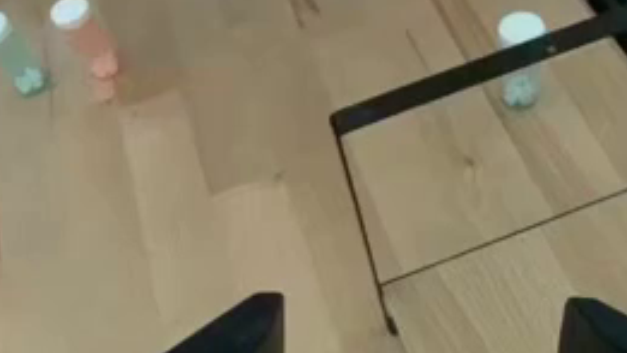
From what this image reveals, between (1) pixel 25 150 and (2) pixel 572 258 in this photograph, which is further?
(1) pixel 25 150

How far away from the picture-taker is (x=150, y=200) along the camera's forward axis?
511mm

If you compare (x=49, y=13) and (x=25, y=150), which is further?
(x=49, y=13)

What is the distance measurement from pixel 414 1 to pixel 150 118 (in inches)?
8.12

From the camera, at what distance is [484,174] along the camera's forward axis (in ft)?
1.543

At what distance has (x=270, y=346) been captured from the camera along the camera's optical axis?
0.091 metres

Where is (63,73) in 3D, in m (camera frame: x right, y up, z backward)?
(-0.186, 0.077, -0.594)

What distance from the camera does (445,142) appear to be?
489 mm

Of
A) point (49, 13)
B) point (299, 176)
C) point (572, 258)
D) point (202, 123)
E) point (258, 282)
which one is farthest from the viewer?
point (49, 13)

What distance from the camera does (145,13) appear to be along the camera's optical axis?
61.5cm

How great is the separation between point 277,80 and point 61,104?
16.2 cm

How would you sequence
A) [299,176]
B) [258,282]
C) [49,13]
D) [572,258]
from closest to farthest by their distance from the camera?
1. [572,258]
2. [258,282]
3. [299,176]
4. [49,13]

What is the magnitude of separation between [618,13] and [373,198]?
22.1 cm

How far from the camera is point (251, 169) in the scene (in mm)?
508

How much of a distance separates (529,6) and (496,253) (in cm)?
22.5

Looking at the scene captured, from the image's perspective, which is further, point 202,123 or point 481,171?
point 202,123

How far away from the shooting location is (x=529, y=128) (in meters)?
0.482

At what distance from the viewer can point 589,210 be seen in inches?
15.41

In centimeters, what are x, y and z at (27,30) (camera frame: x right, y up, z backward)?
(-22.6, 11.6, -63.1)

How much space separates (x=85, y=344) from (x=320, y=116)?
0.673 feet

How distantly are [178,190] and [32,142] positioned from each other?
0.415ft

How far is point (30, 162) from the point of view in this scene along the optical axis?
0.551 m

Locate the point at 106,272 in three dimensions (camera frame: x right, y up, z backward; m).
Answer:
(-0.127, -0.060, -0.487)
